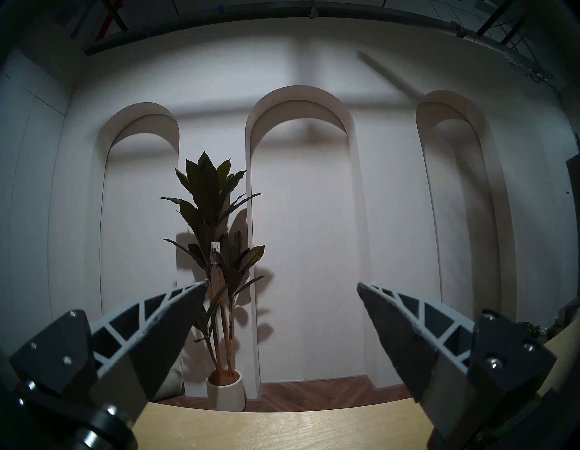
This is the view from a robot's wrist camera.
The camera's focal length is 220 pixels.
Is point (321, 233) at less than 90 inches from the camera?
yes
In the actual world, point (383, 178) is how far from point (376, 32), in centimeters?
Looks like 140.8 centimeters.
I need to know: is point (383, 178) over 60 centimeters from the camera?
yes
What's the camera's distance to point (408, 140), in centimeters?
Depth: 152.9 centimeters.
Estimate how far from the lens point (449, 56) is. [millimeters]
1647 millimeters or so.
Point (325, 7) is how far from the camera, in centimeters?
163.0 centimeters from the camera.
